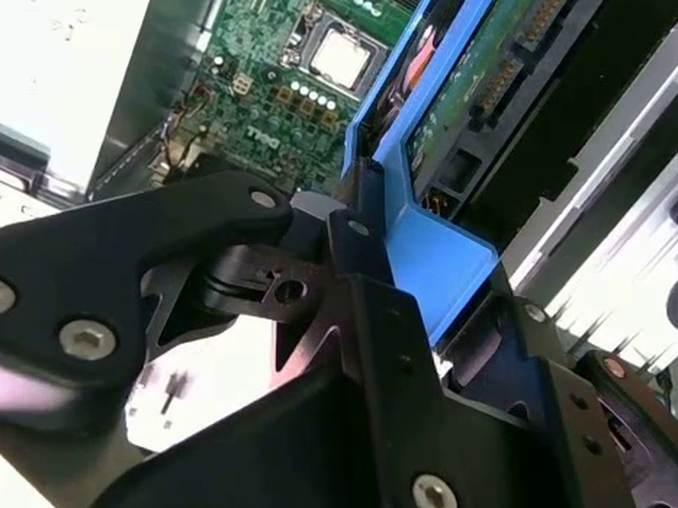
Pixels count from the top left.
Let me check the distance from pixel column 308, row 475 to pixel column 520, row 463. I need it in centimetres. Return JSON.
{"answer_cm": 3.5}
Distance of pixel column 83, row 383 from the lens, in centimetres? Return JSON.
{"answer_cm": 6.5}
Pixel column 568, row 470 and pixel column 172, row 314: which one is nearer to the camera? Return JSON.
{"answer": "pixel column 568, row 470"}
What is the depth value of pixel column 520, row 463, in centimetres? Return JSON.
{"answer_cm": 8.4}
Distance of pixel column 517, row 256 relative to pixel column 568, row 470, in centimetres? Return JSON.
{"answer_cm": 26.7}
